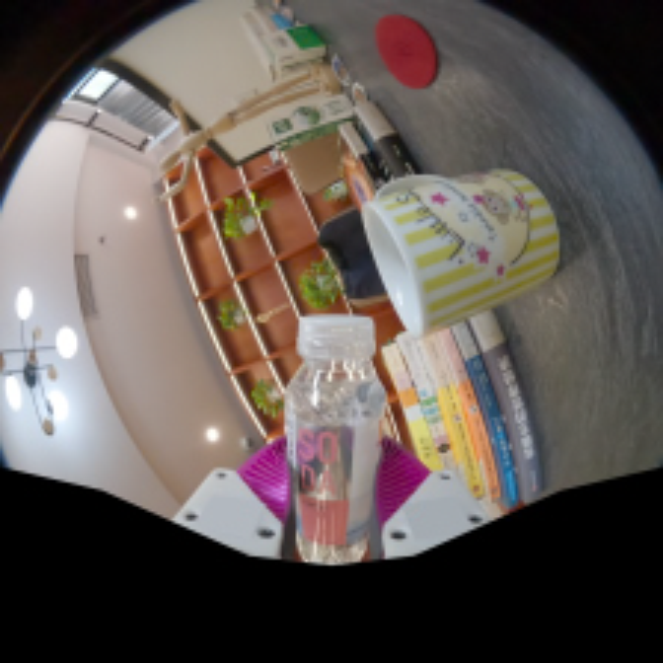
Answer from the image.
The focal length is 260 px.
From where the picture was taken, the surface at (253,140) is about 1.0 meters away.
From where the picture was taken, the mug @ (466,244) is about 0.1 meters away.
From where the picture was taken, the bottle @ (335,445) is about 0.1 meters away.
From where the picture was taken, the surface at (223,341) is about 2.4 meters away.
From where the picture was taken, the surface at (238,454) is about 2.2 meters away.
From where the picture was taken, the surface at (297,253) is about 2.2 meters away.
